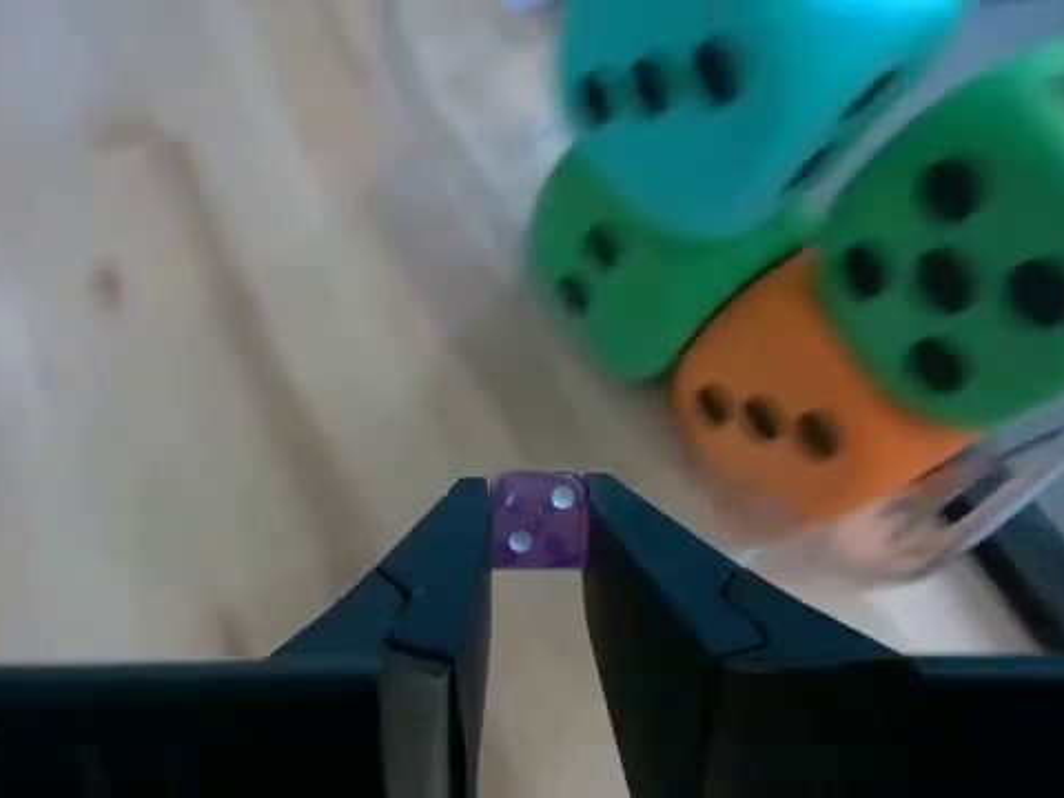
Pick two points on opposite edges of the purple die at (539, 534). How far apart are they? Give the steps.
Actual size ≈ 1.3 cm
Endpoints: (539, 473), (539, 568)
Size in pixels = 568 − 473 = 95 px
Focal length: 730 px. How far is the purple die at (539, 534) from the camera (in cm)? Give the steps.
Depth = focal length × actual size / size in pixels = 730 × 1.3 / 95 = 10.0 cm
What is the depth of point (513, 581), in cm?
25.4
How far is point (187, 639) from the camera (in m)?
0.221
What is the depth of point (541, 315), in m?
0.310
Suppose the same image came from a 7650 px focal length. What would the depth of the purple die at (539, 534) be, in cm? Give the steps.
Depth = focal length × actual size / size in pixels = 7650 × 1.3 / 95 = 104.7 cm
